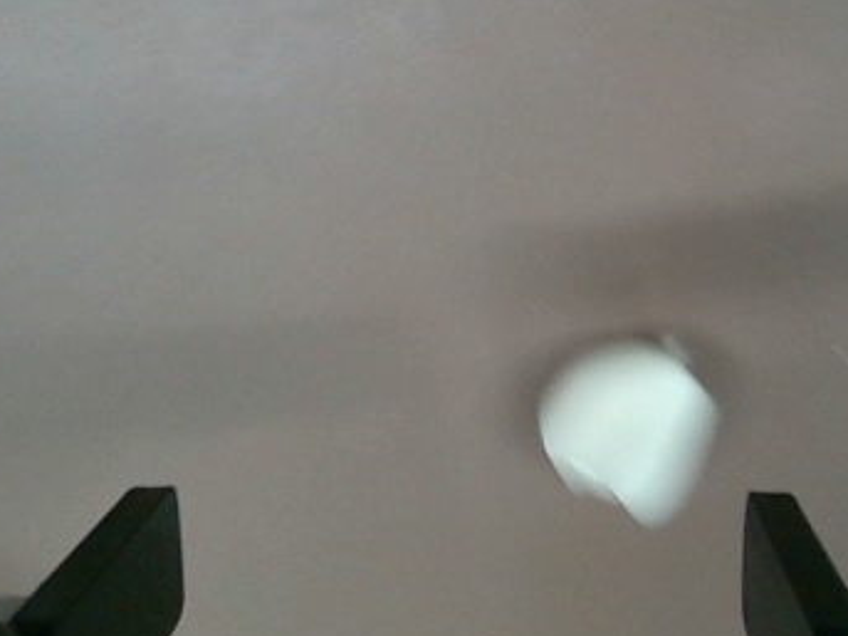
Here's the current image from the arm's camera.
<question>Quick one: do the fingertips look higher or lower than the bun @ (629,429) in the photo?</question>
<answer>lower</answer>
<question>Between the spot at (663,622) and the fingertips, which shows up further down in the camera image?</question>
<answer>the spot at (663,622)</answer>
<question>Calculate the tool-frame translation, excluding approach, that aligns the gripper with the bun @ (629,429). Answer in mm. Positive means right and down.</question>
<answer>[46, 31]</answer>
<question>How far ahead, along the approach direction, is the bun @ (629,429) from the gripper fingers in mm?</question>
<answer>151</answer>
